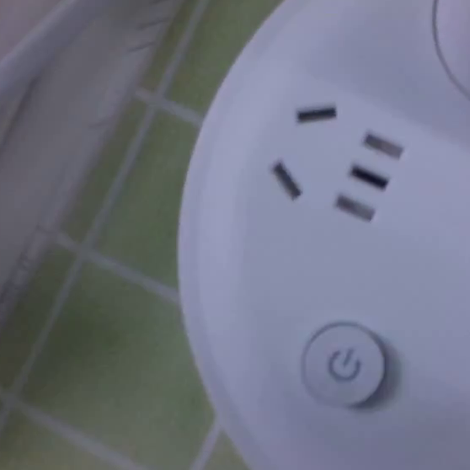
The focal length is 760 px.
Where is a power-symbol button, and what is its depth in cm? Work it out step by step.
Pixel: (344, 365)
Edges: (340, 407), (347, 323)
Span in pixels = sqrt((347 - 340)^2 + (407 - 323)^2) = 84 px
True span ≈ 1.7 cm
Distance = focal length * true span / span in pixels = 760 * 1.7 / 84 = 15.4 cm
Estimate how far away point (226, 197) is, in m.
0.160
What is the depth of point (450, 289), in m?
0.153
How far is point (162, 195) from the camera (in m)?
0.190
